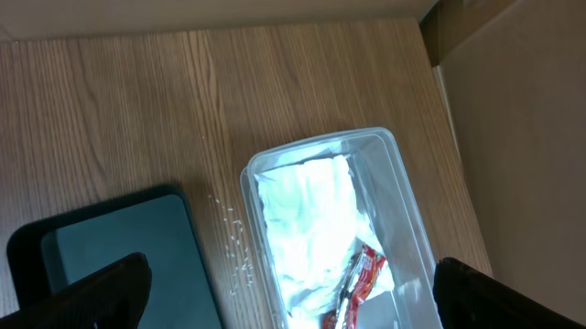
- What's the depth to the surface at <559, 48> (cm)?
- Looks like 36.7cm.
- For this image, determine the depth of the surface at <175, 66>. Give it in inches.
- Somewhere near 16.7in.
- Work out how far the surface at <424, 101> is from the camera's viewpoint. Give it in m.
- Roughly 0.514m from the viewpoint.
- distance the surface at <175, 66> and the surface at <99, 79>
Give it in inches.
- My estimate is 3.9in.
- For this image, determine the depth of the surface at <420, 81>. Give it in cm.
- 52.1cm from the camera.
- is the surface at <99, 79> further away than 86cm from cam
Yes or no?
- no
